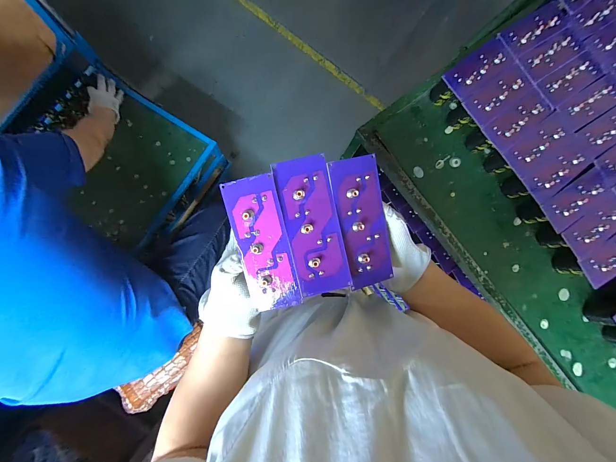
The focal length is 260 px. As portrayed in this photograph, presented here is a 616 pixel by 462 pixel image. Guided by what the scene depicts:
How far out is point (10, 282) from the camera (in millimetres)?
422

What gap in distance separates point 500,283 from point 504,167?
8.05 inches

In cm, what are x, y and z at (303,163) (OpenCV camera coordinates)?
(-0.4, -6.7, 26.2)

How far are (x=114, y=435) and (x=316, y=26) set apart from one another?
101.47 inches

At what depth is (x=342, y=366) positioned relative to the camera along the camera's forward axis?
8.13 inches

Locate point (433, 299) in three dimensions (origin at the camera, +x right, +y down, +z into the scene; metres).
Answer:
(0.156, 0.085, 0.326)

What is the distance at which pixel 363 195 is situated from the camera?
0.276 m

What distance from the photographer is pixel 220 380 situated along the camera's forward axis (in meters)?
0.302

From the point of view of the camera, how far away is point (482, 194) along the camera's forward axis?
48.6cm

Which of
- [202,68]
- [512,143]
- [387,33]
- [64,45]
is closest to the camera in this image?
[512,143]

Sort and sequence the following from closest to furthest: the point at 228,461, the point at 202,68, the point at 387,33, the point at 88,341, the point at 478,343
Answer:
the point at 228,461 → the point at 478,343 → the point at 88,341 → the point at 202,68 → the point at 387,33

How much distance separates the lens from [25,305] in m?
0.435

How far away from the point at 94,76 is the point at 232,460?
1355mm

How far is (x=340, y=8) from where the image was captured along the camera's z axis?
180.0 cm

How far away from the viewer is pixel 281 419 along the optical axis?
0.184 metres

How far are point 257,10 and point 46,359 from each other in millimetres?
1904

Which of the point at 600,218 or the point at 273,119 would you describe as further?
the point at 273,119

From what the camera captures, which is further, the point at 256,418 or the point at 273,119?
the point at 273,119

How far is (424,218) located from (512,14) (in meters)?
0.463

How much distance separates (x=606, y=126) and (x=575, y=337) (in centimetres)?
38.1

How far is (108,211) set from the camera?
963mm

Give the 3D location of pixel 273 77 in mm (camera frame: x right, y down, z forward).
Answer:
(-216, -955, 1645)
